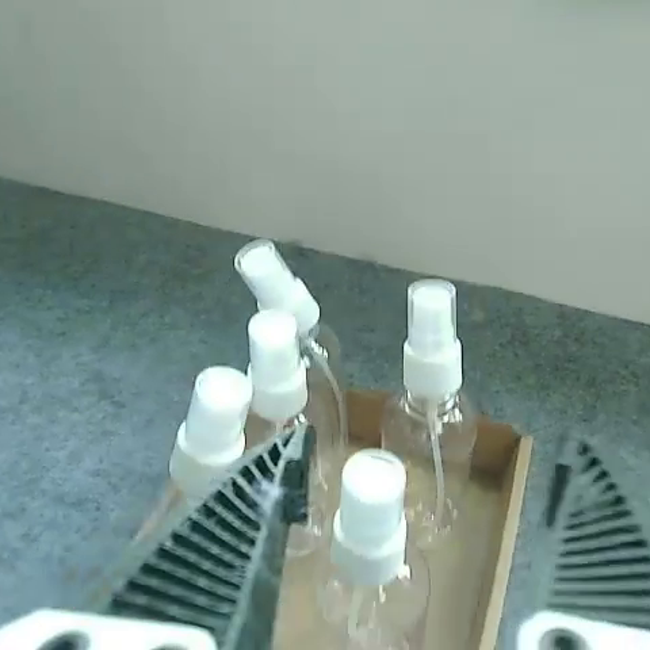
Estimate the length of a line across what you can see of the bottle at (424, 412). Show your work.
True size ≈ 3.9 cm
Edges: (384, 409), (476, 418)
Size in pixels = √((476 - 384)² + (418 - 409)²) = 92 px
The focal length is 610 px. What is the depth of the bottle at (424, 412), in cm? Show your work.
Distance from the camera = focal length · true size / size in pixels = 610 · 3.9 / 92 = 25.9 cm
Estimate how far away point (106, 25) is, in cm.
43.1
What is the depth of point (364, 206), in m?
0.449
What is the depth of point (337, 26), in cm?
37.3
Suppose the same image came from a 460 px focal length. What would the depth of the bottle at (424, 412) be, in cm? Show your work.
Distance from the camera = focal length · true size / size in pixels = 460 · 3.9 / 92 = 19.5 cm
